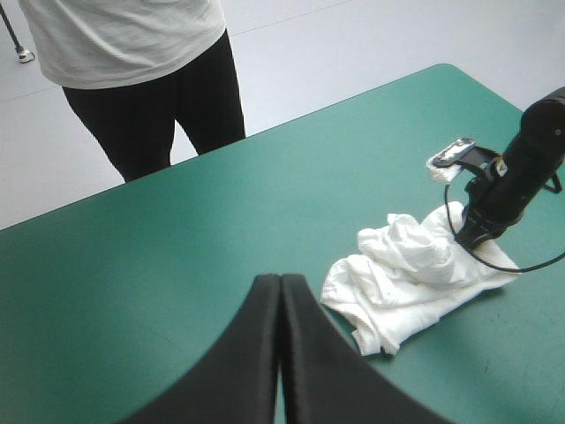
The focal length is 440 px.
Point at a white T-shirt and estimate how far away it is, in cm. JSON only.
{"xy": [93, 43], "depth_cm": 63.6}
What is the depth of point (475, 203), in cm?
52.2
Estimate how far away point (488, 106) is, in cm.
84.9
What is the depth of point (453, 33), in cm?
254.0
